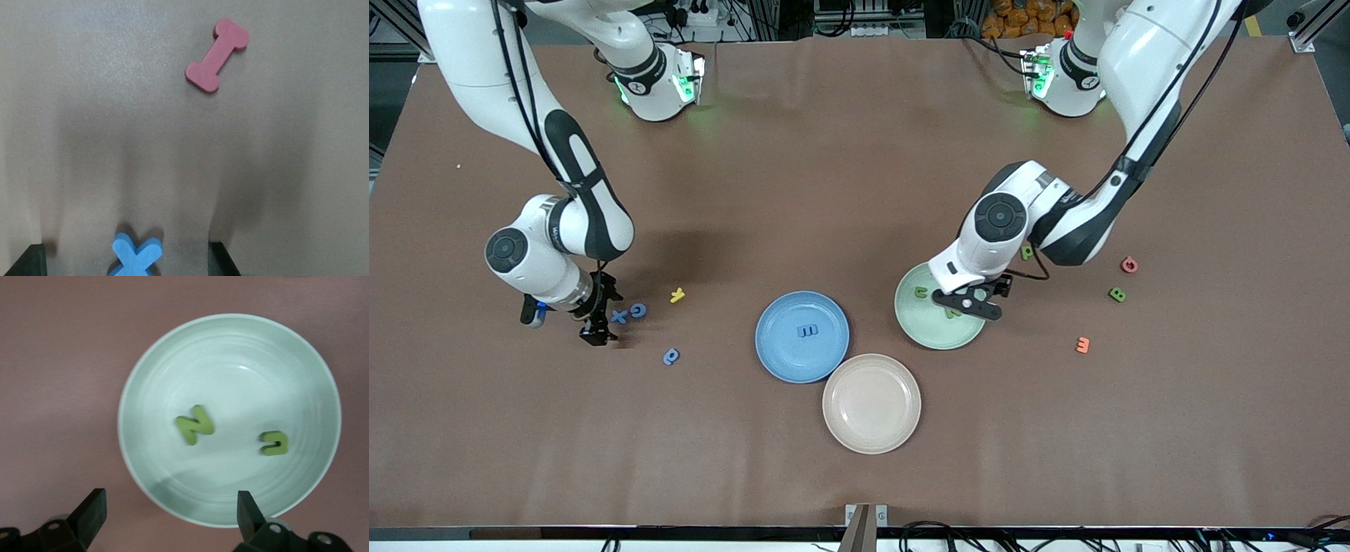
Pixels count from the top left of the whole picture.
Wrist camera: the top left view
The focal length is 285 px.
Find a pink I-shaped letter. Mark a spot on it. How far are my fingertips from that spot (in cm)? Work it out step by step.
Where the fingertips would meet: at (127, 247), depth: about 16.4 cm
Pink I-shaped letter: at (217, 54), depth: about 13.0 cm
Forward = object depth - fingertip depth = 13.0 - 16.4 = -3.4 cm
Right of the fingertips: about 4.4 cm
Down from the fingertips: about -10.1 cm
Total distance = sqrt(forward^2 + right^2 + down^2) = sqrt((-3.4)^2 + 4.4^2 + (-10.1)^2) = 11.5 cm
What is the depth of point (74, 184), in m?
0.147
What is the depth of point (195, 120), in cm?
14.0
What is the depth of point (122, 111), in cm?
14.1
